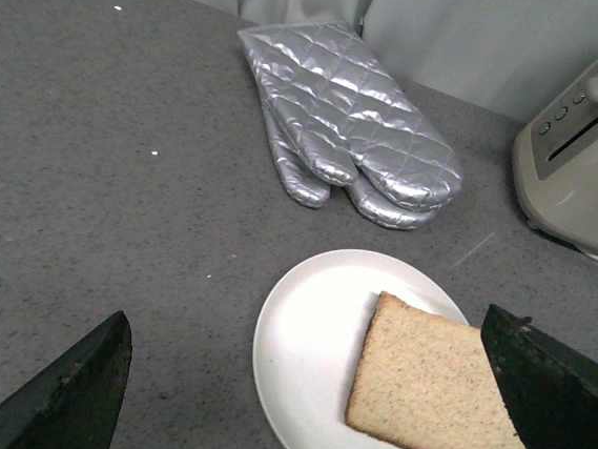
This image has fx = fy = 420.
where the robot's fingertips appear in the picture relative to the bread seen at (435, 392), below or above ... above
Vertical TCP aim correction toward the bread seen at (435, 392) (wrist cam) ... down
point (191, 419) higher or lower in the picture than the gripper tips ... lower
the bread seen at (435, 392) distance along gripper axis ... 5.2 inches
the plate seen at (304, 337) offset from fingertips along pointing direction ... 6.6 inches
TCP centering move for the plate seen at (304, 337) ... right: 0.9 inches, down: 6.2 inches
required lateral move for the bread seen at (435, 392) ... right
